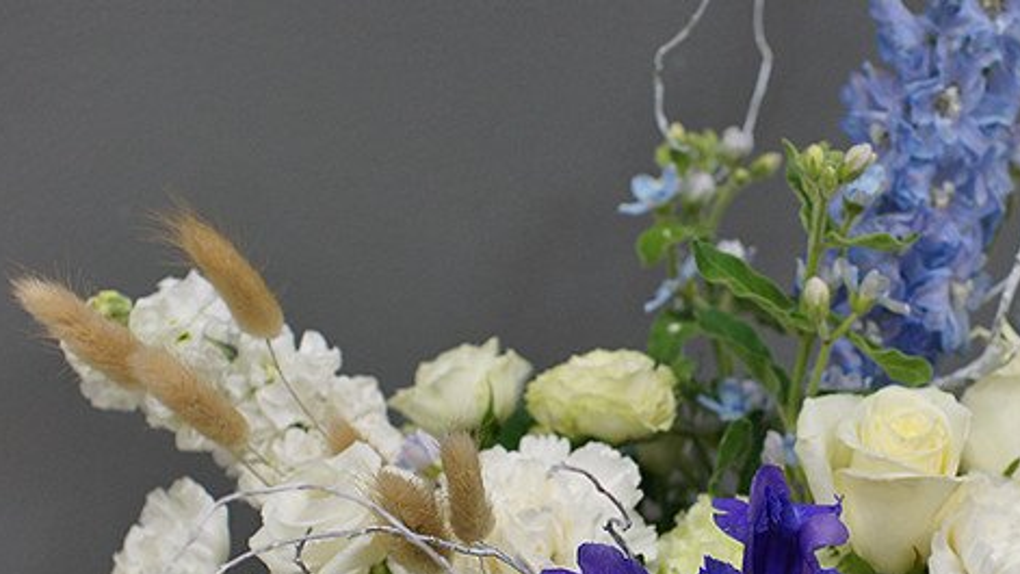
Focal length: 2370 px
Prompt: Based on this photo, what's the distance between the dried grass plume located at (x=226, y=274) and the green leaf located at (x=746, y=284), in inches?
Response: 6.3 inches

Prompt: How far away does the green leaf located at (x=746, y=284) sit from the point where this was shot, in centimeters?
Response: 73.5 centimeters

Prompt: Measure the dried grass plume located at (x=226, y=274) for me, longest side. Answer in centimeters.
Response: 4.7 centimeters

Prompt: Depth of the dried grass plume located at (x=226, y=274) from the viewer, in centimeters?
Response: 68.7 centimeters

